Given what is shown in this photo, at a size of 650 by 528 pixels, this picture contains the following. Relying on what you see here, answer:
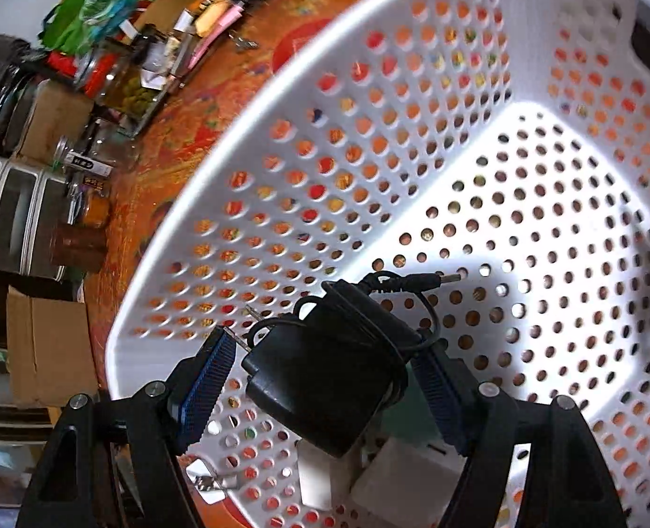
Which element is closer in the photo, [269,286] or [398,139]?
[398,139]

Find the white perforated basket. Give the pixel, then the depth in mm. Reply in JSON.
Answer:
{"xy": [283, 113], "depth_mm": 88}

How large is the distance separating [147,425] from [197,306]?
89 millimetres

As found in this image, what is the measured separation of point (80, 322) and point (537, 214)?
72.7cm

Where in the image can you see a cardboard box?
[47, 348]

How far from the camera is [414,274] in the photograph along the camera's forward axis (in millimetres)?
155

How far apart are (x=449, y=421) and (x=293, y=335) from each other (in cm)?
6.0

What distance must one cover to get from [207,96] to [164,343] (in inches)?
13.50

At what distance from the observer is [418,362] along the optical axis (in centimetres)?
9.8

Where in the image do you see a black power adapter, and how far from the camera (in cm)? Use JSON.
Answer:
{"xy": [325, 372], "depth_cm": 9.5}

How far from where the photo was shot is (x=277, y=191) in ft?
0.38

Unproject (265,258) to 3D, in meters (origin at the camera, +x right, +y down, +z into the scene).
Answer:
(-0.030, -0.003, 0.144)

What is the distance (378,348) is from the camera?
0.10 m

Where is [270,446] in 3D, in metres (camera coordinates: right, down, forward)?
(-0.035, 0.120, 0.159)

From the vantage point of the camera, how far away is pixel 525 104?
13.4cm

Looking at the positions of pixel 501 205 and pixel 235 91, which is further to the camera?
pixel 235 91

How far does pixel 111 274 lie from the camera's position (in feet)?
1.33

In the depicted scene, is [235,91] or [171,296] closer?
[171,296]

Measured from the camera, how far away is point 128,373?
0.12 metres

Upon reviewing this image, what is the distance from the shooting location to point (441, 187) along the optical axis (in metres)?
0.16
